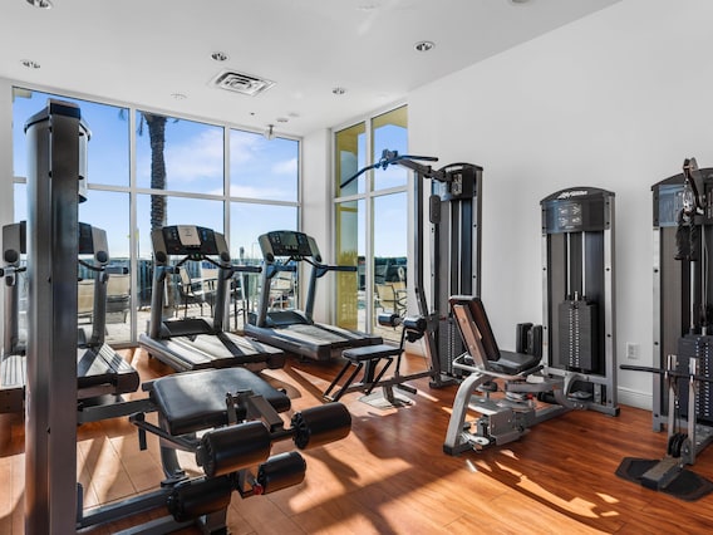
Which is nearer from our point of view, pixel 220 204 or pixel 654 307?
pixel 654 307

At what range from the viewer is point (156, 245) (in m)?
4.70

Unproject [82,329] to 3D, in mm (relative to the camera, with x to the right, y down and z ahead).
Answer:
(-2693, 611, 4673)

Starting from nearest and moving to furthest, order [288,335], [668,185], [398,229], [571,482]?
1. [571,482]
2. [668,185]
3. [288,335]
4. [398,229]

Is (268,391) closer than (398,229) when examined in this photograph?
Yes

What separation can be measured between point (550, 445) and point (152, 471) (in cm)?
228

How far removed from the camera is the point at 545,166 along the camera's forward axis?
4.03m

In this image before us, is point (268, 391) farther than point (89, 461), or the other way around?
point (89, 461)

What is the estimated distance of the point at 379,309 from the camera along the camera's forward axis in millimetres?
6391

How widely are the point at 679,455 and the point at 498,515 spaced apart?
1.16m

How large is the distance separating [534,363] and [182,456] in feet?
7.29

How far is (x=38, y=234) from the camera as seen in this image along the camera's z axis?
1.42 meters

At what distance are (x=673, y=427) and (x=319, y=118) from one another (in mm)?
5619

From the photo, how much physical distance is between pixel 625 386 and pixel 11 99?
267 inches

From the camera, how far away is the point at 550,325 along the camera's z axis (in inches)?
146

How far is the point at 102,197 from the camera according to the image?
605 centimetres

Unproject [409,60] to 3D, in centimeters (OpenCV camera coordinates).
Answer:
(54, -206, 464)

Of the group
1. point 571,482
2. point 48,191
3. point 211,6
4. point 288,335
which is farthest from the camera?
point 288,335

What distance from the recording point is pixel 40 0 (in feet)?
12.0

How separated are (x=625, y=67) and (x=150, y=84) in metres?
4.86

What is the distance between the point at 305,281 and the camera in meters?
7.55

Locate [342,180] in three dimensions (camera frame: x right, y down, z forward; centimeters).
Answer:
(-21, -132, 707)

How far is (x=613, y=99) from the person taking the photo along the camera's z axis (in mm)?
3553
